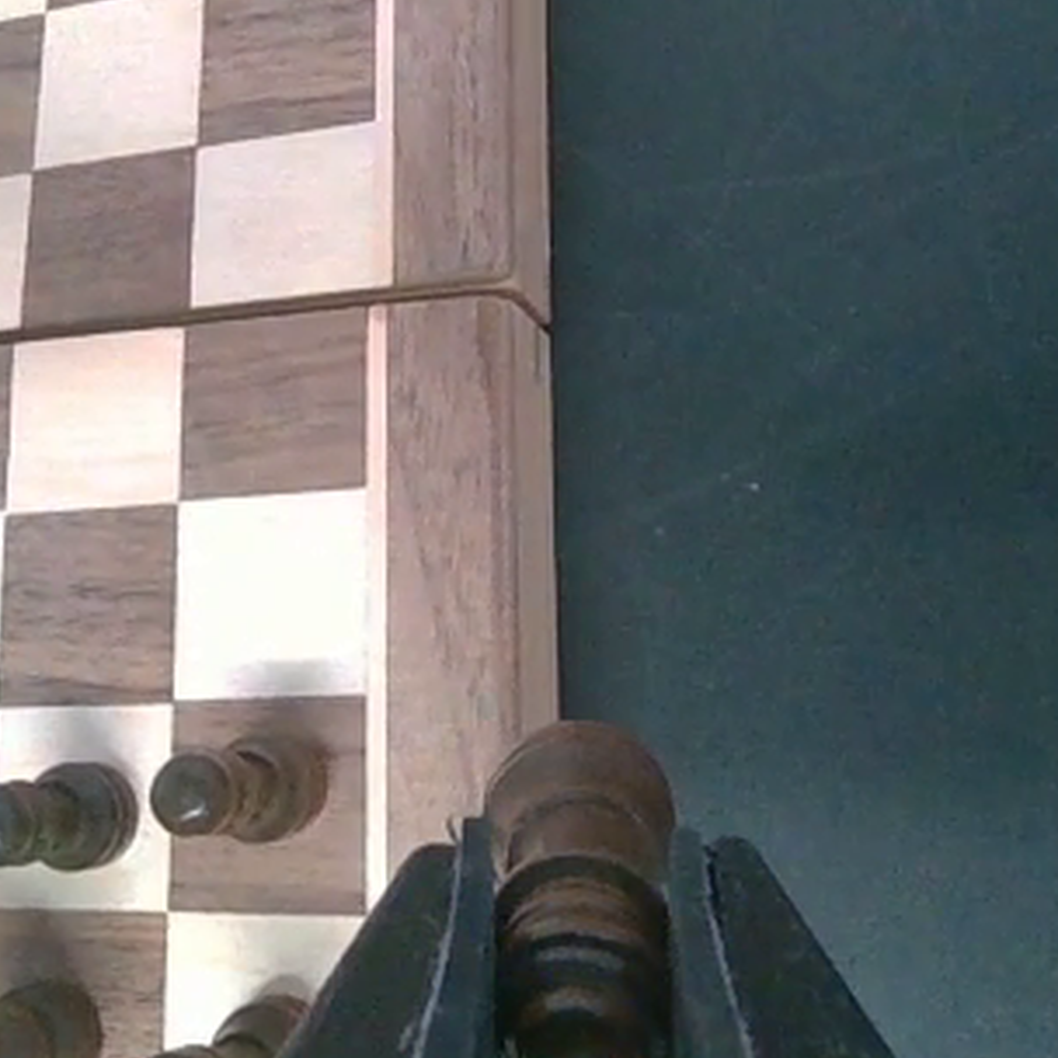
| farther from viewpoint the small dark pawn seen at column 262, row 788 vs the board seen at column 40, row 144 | The board |
